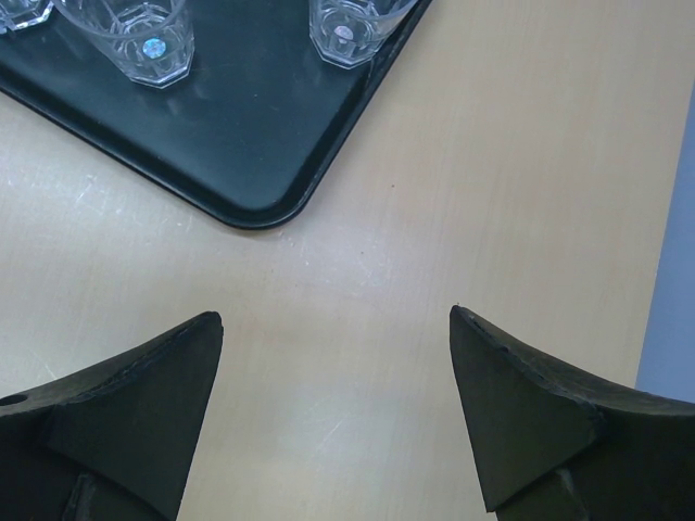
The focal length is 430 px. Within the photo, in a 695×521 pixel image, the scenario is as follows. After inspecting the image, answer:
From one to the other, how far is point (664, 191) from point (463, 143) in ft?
0.57

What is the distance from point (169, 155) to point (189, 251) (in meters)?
0.06

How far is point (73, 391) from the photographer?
7.9 centimetres

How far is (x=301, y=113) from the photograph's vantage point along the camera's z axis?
0.28m

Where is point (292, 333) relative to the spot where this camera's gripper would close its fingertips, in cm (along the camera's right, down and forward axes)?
(-3.2, 2.6, 12.9)

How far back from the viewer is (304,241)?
0.28 metres

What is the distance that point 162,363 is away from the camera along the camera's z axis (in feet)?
0.33

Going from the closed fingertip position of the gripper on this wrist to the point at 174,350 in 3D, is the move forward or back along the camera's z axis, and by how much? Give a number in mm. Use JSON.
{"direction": "back", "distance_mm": 40}

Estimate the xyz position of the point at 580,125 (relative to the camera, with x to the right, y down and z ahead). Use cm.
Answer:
(17.7, -10.6, 32.5)

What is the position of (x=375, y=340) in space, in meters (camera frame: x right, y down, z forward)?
(0.017, 0.051, 0.288)

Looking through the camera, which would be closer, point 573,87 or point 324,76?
point 324,76

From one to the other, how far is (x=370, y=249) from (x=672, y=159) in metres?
0.26

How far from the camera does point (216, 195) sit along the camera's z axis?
271mm

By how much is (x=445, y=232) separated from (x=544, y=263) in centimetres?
8.0

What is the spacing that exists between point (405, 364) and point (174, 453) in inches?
7.96

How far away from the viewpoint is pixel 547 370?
3.49 inches

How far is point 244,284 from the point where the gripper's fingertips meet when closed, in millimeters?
139

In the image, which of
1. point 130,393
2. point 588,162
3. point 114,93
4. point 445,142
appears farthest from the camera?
point 588,162

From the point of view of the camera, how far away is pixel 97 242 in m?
0.26

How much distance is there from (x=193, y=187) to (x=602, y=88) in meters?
0.31

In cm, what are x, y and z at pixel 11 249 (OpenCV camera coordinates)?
(-19.9, -0.9, 24.9)

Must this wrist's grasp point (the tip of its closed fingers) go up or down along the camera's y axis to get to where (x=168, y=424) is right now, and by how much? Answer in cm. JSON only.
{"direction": "down", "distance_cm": 2.1}

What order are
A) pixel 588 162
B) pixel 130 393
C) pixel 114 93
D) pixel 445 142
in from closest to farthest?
1. pixel 130 393
2. pixel 114 93
3. pixel 445 142
4. pixel 588 162

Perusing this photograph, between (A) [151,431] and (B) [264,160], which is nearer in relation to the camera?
(A) [151,431]

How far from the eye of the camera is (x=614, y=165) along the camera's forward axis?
1.080ft

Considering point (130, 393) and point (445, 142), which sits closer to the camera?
point (130, 393)

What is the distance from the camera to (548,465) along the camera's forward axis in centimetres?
7.5
